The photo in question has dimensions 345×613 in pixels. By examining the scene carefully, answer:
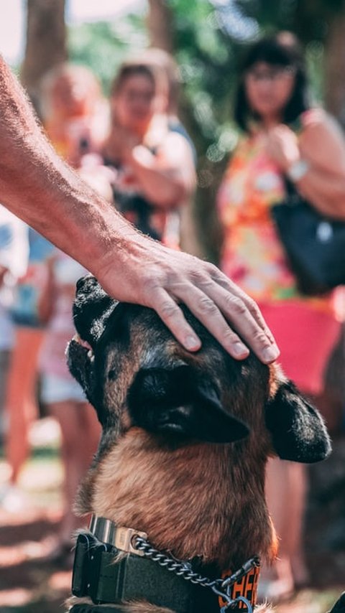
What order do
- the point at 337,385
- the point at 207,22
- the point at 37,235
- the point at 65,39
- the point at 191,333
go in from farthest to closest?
the point at 207,22 > the point at 65,39 > the point at 337,385 > the point at 37,235 > the point at 191,333

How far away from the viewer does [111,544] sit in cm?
256

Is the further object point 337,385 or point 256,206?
point 337,385

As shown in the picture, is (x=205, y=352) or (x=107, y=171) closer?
(x=205, y=352)

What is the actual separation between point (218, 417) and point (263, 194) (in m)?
3.20

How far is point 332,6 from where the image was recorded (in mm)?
10914

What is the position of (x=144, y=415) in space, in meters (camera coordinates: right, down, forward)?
(-0.07, 0.28, 2.53)

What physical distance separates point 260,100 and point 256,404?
124 inches

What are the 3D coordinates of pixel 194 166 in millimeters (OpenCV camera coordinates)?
(136, -870, 6176)

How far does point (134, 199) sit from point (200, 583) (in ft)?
11.2

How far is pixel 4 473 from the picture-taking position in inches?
342

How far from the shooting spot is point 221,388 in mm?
2541

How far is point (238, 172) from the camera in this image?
18.3 ft

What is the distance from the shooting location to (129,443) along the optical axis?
2631 millimetres

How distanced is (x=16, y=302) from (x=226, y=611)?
4.12 meters

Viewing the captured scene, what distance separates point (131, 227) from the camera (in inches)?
110

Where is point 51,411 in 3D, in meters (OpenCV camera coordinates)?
(-0.75, 0.65, 6.19)

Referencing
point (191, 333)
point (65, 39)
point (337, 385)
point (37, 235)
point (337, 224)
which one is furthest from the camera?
point (65, 39)

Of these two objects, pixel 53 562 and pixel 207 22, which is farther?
pixel 207 22

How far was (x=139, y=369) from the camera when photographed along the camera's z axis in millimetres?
2602

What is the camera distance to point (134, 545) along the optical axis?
2.52 meters

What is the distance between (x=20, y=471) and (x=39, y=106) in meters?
2.54

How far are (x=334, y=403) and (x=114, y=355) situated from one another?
4578mm
